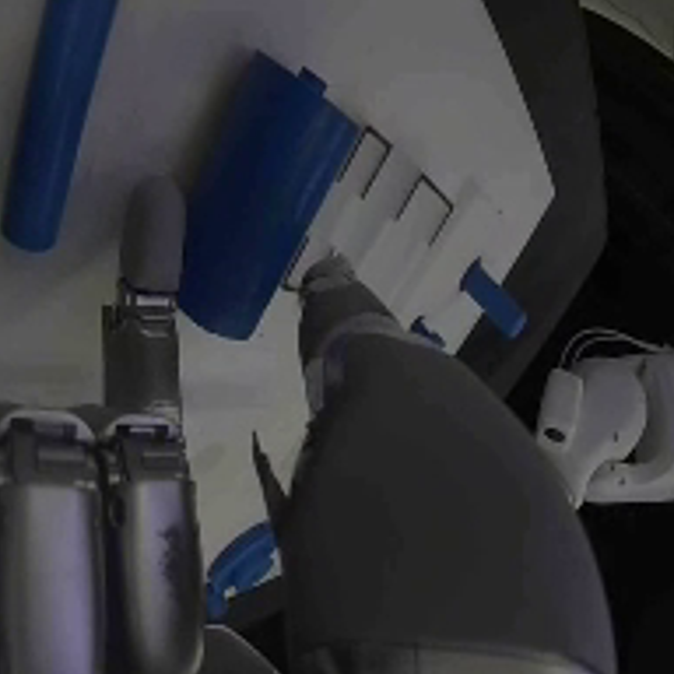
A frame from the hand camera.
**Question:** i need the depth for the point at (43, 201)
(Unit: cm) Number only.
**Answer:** 8.7

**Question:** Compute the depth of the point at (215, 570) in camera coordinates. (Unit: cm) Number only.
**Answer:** 31.3

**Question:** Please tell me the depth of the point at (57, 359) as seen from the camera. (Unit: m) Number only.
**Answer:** 0.130

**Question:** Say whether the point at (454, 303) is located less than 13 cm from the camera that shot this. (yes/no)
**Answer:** No

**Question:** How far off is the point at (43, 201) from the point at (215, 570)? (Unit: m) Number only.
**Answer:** 0.276

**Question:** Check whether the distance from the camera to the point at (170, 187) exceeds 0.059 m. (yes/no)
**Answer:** Yes

